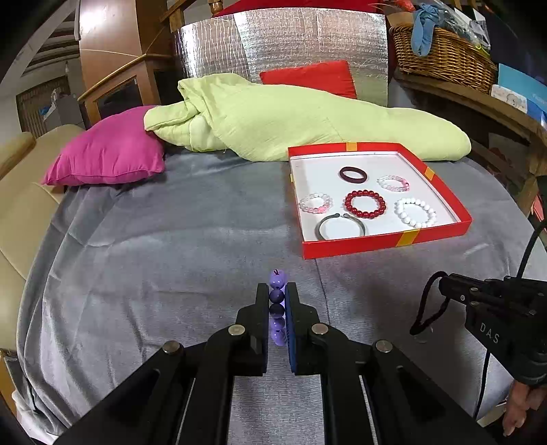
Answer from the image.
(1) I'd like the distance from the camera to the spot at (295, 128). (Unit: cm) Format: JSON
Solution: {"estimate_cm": 40.0}
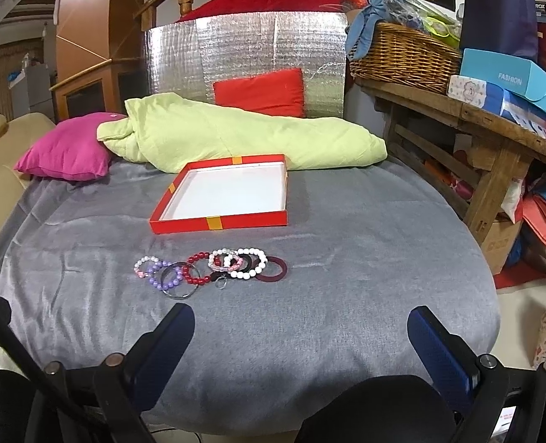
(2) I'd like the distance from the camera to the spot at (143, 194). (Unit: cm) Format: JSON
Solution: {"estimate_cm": 60.4}
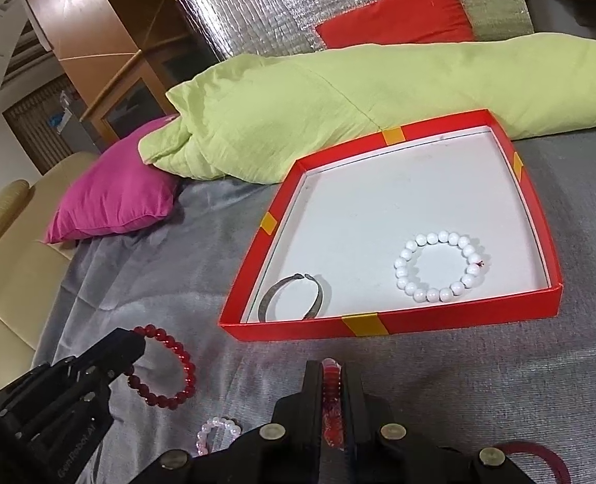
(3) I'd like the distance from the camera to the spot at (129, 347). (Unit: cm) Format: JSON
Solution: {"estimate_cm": 18.0}
